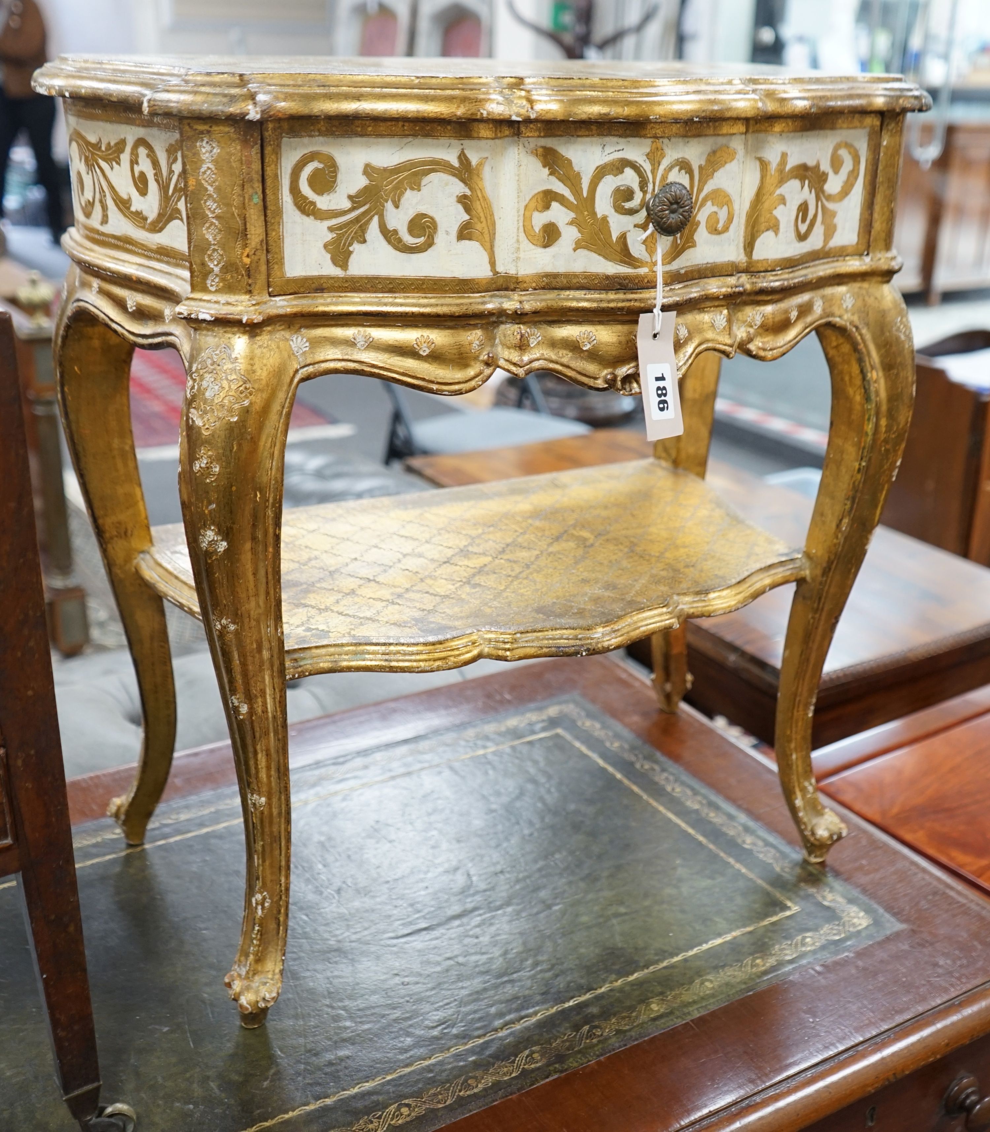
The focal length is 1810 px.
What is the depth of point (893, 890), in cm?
140.6
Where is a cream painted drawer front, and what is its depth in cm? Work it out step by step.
Position in the image: (558, 205)
Edges: (268, 218), (866, 196)
Size in the image = √((866 - 268)² + (218 - 196)²) = 598 px
True size ≈ 36.8 cm
Depth = focal length · true size / size in the image = 1810 · 36.8 / 598 = 111.4 cm
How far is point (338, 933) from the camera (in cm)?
133.5
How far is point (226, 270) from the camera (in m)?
1.07
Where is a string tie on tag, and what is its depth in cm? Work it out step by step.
Position in the image: (657, 282)
Edges: (651, 225), (659, 335)
Size in the image = √((659 - 651)² + (335 - 225)²) = 110 px
True size ≈ 6.9 cm
Depth = focal length · true size / size in the image = 1810 · 6.9 / 110 = 113.5 cm
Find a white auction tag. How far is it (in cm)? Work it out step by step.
Position in the image: (659, 377)
Edges: (652, 311), (664, 439)
Size in the image = √((664 - 652)² + (439 - 311)²) = 129 px
True size ≈ 8.3 cm
Depth = focal length · true size / size in the image = 1810 · 8.3 / 129 = 116.5 cm
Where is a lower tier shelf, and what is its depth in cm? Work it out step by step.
Position in the image: (505, 568)
Edges: (156, 591), (799, 550)
Size in the image = √((799 - 156)² + (591 - 550)²) = 644 px
True size ≈ 48.7 cm
Depth = focal length · true size / size in the image = 1810 · 48.7 / 644 = 136.9 cm
